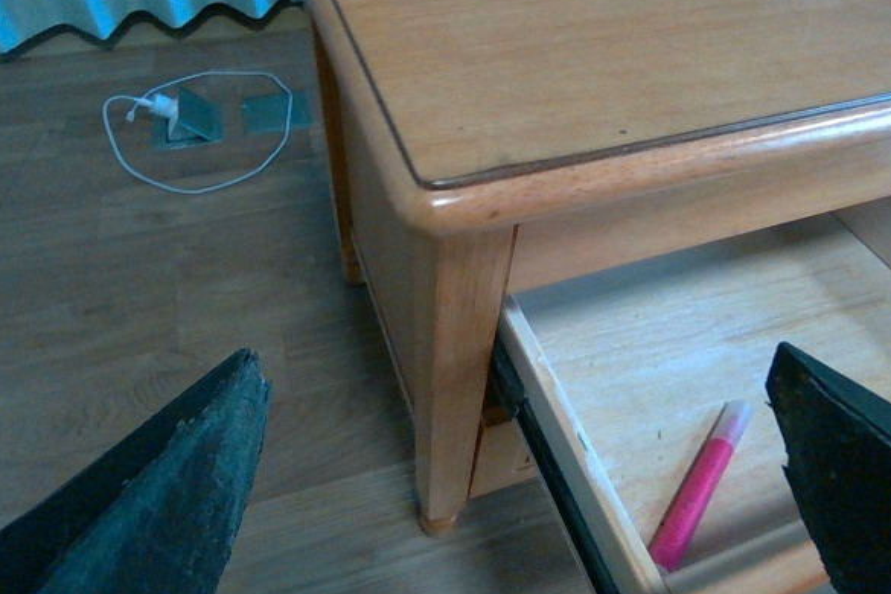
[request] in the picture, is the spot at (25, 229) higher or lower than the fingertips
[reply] higher
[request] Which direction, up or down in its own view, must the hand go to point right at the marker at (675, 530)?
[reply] down
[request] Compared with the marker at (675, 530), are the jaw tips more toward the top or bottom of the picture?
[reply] top
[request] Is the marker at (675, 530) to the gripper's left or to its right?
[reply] right
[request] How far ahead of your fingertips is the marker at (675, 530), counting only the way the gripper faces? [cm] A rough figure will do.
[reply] 14
